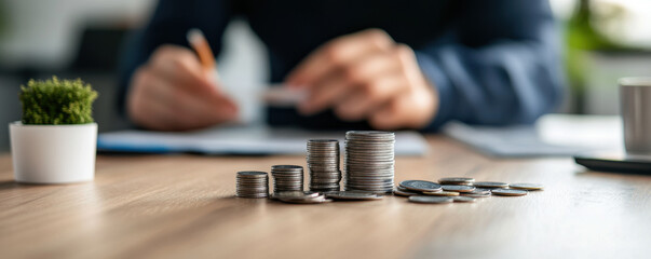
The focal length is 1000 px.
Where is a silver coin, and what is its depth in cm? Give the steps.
Pixel: (353, 195)
Opposite edges: (326, 194), (381, 196)
Size in pixels = √((381 - 326)² + (196 - 194)²) = 55 px
Real size ≈ 3.0 cm
Depth = focal length · real size / size in pixels = 1000 · 3.0 / 55 = 54.5 cm
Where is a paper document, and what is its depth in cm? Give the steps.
Pixel: (240, 139)
Opposite edges: (97, 139), (424, 139)
Size in pixels = 424 - 97 = 327 px
Real size ≈ 26.5 cm
Depth = focal length · real size / size in pixels = 1000 · 26.5 / 327 = 81.0 cm
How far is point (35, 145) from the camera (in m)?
0.601
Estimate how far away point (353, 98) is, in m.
0.910
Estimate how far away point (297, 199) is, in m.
0.528
